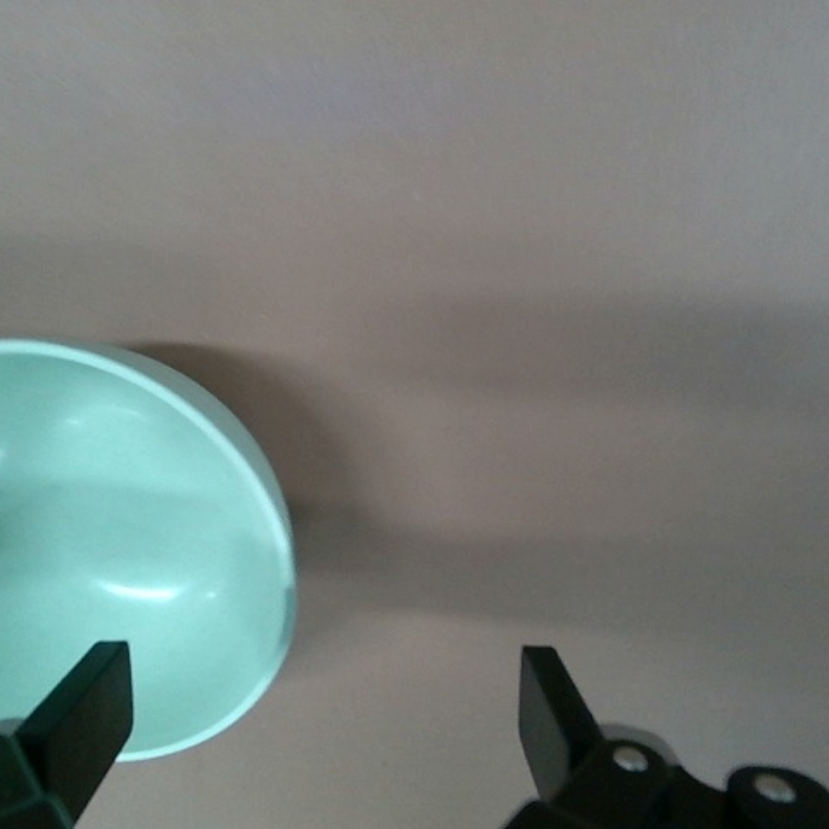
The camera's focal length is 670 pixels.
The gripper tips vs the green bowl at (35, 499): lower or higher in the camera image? In the camera image, the gripper tips appear lower than the green bowl at (35, 499).
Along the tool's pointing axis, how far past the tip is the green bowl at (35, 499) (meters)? About 0.070 meters, forward only.
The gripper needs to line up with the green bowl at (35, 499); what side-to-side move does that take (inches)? 4.2 inches to the left, roughly.
